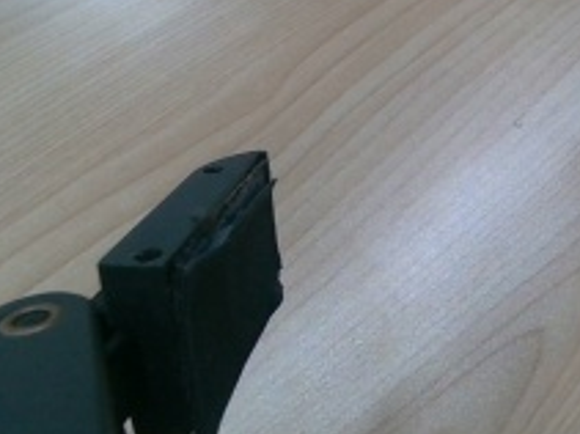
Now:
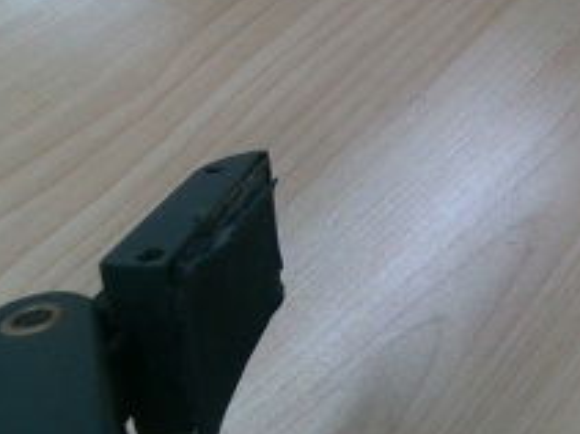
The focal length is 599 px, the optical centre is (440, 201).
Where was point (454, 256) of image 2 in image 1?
[552, 275]
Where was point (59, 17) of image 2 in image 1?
[181, 35]
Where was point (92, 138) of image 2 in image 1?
[214, 148]
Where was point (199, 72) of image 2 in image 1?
[311, 92]
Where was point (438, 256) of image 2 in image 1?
[536, 274]
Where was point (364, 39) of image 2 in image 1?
[462, 68]
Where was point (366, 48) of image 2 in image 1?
[465, 76]
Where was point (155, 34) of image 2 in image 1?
[269, 54]
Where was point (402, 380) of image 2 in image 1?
[506, 387]
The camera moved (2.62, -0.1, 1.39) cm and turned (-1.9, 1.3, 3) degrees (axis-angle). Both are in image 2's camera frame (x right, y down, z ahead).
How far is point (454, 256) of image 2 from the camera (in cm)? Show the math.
Match in image 1: (552, 275)
Lens distortion: small
Without the rotation = (552, 275) rotated by (1.9, -1.3, -3) degrees = (541, 249)
Shift in x = 541 - 454 = 87 px
Pixels from centre = 541 - 440 = 101 px
Depth = (focal length * move right - pixels from centre * move ahead) / shift = (599 * 2.62 - 101 * 1.39) / 87 = (1569.38 - 140.39) / 87 = 1428.99 / 87 = 16.4 cm
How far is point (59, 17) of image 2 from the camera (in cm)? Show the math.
Match in image 1: (181, 35)
Lens distortion: small
Without the rotation = (181, 35) rotated by (1.9, -1.3, -3) degrees = (153, 26)
Shift in x = 153 - 59 = 94 px
Pixels from centre = 153 - 440 = -287 px
Depth = (focal length * move right - pixels from centre * move ahead) / shift = (599 * 2.62 - (-287) * 1.39) / 94 = (1569.38 - (-398.93)) / 94 = 1968.31 / 94 = 20.9 cm
